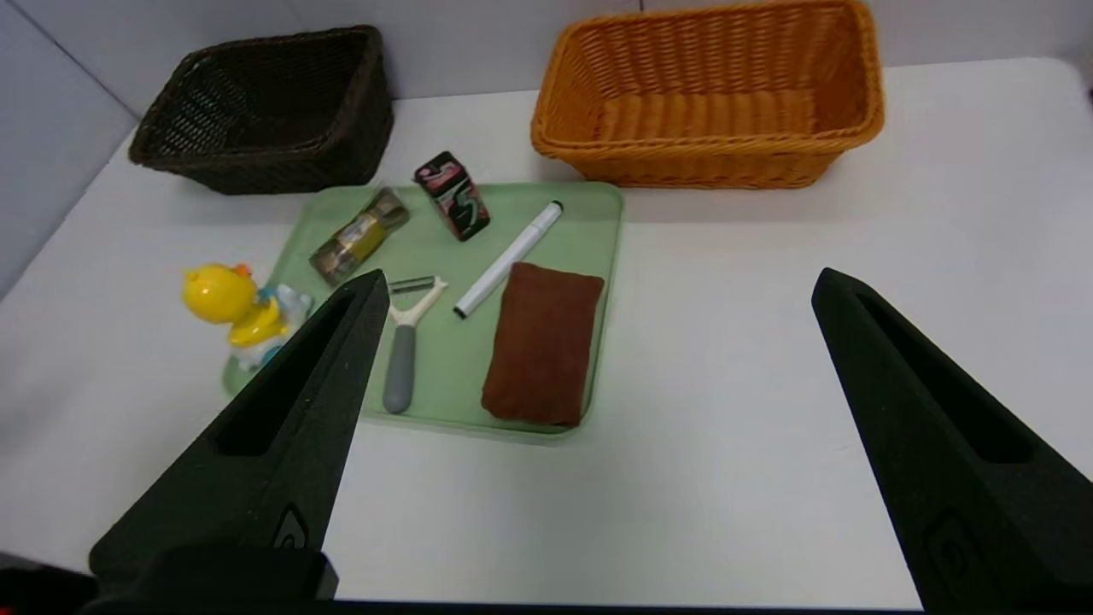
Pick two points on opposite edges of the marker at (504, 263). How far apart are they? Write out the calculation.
Actual size ≈ 15.0 cm
Endpoints: (458, 314), (560, 203)
Apparent size = √((560 − 458)² + (314 − 203)²) = 151 px
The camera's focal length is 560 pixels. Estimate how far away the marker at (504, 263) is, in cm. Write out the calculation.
Depth = focal length × actual size / apparent size = 560 × 15.0 / 151 = 55.6 cm
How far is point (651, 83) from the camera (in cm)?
60.0
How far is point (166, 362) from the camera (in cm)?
57.8
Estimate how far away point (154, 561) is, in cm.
6.1
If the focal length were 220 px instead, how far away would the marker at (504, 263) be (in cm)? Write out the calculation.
Depth = focal length × actual size / apparent size = 220 × 15.0 / 151 = 21.9 cm
